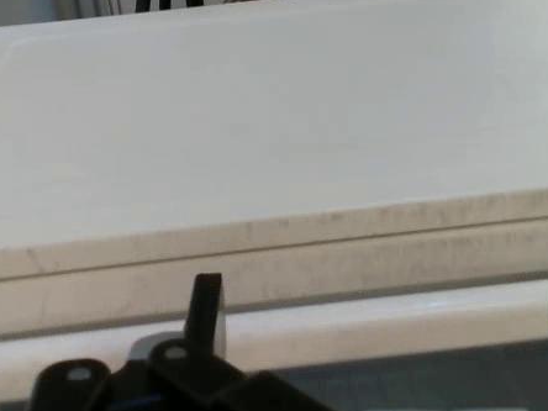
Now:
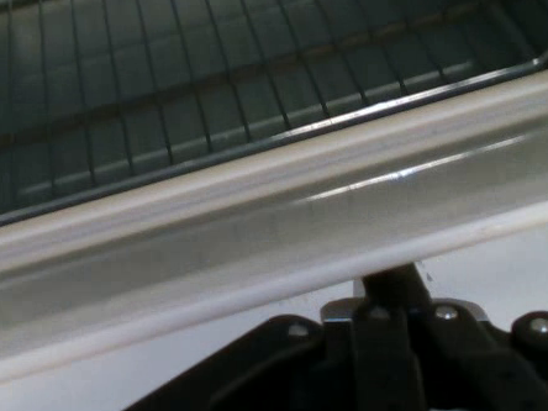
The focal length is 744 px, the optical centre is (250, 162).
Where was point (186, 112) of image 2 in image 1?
out of view
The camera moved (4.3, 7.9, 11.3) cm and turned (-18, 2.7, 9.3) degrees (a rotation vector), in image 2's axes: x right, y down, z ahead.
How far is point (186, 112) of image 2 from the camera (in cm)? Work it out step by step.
Match in image 1: out of view, so can't triangulate
Depth ≈ 45.0 cm
